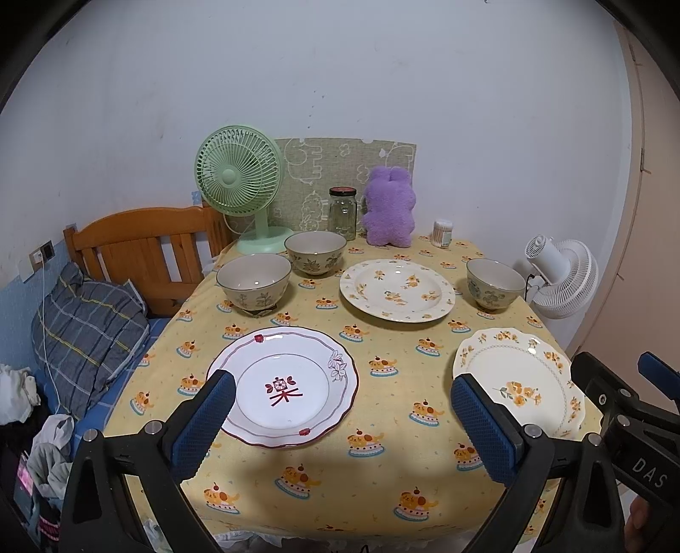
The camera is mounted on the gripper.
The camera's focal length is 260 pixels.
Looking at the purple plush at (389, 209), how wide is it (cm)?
Roughly 14 cm.
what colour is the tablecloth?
The tablecloth is yellow with a printed dessert-like pattern.
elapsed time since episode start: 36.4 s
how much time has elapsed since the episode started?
36.4 s have elapsed since the episode started.
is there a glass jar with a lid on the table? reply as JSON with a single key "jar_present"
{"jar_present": true}
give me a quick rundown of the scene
A table against a pale wall is set with several plates and bowls, with a fan, a glass jar and a fuzzy plush toy toward the back. There's a wooden bed frame with a plaid pillow on the left and a white fan on the right. Dark gripper jaws with blue pads reach in from the bottom.
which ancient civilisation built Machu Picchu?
Machu Picchu was built by the Inca.
